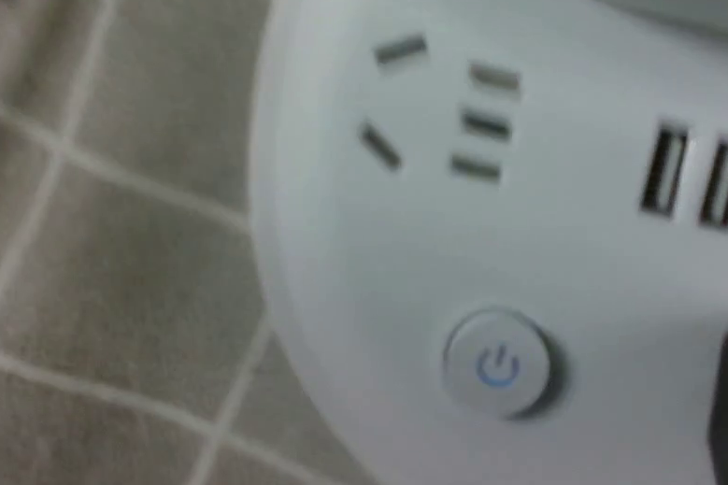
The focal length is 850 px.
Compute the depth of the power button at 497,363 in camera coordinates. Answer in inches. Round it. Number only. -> 5
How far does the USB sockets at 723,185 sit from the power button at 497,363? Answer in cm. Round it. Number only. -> 4
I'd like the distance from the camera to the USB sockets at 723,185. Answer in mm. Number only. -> 127
